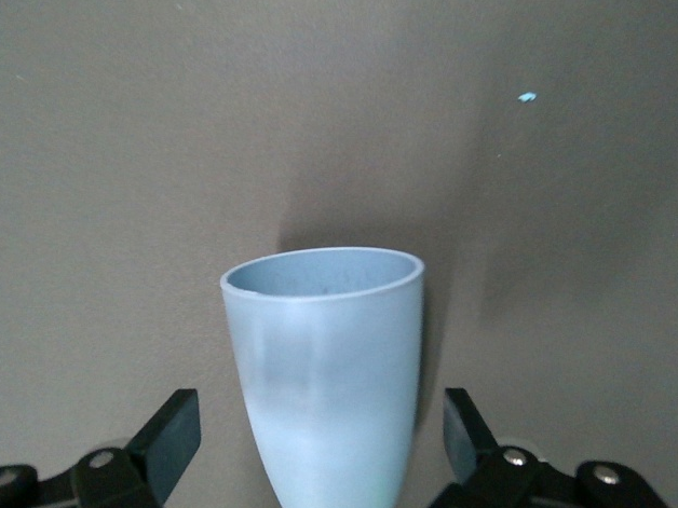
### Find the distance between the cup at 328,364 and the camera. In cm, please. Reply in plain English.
In camera coordinates, the cup at 328,364 has a depth of 14.8 centimetres.

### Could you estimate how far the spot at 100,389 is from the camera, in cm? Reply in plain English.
The distance from the camera to the spot at 100,389 is 21.7 centimetres.

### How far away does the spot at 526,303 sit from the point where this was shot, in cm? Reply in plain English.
The spot at 526,303 has a depth from the camera of 20.1 centimetres.

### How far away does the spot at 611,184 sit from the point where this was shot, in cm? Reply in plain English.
The spot at 611,184 sits 19.2 centimetres from the camera.

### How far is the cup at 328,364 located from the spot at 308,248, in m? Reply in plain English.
From the cup at 328,364 to the spot at 308,248 it is 0.070 metres.

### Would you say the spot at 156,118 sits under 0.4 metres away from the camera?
yes

